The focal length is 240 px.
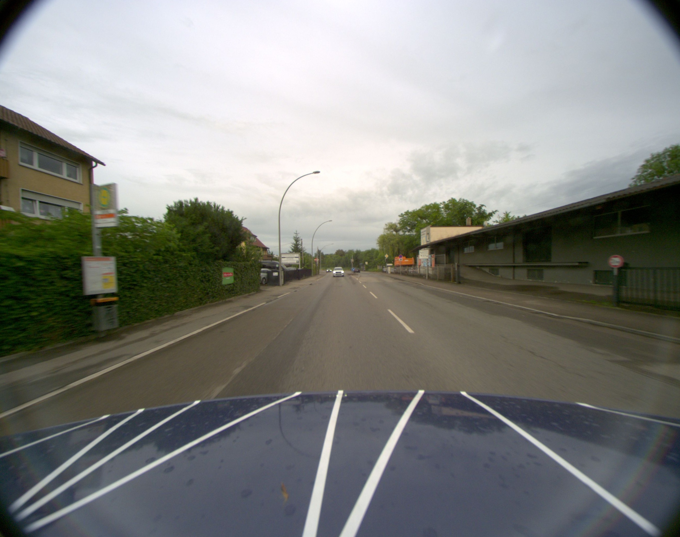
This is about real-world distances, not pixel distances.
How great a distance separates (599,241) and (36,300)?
2202 centimetres

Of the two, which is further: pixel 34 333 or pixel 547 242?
pixel 547 242

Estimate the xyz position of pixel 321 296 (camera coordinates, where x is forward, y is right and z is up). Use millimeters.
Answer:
(13988, -1156, -1492)

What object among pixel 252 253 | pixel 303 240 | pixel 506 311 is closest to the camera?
pixel 506 311

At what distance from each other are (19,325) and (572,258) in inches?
897

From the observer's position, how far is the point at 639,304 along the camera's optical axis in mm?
8571

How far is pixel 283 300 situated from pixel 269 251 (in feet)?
161

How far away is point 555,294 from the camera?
1204cm

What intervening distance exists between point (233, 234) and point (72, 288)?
24.8 ft

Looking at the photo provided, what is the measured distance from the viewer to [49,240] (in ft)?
19.7

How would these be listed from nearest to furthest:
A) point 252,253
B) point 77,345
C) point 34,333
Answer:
point 34,333, point 77,345, point 252,253

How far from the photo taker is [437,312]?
890 centimetres

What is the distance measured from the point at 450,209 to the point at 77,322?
171 feet

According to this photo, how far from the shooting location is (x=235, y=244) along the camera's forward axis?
41.6 feet

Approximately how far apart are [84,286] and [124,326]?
5.16 ft

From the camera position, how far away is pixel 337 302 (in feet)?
36.8

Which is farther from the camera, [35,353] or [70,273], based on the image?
[70,273]

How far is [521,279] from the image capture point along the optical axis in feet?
63.2

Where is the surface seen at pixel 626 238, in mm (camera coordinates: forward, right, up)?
(11988, 14331, 1653)

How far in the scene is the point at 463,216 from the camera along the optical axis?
4333 centimetres

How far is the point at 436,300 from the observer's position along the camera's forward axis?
40.9ft

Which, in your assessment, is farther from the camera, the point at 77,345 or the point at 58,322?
the point at 77,345

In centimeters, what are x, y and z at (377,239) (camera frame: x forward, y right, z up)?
(5803, 867, 781)
